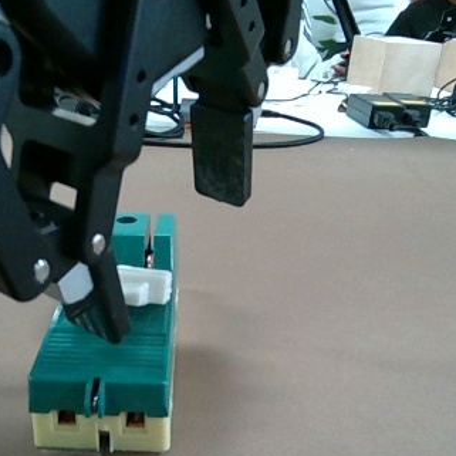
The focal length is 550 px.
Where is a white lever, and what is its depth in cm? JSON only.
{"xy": [144, 286], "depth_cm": 18.6}
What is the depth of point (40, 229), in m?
0.13
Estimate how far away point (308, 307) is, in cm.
26.9
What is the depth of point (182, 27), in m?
0.14
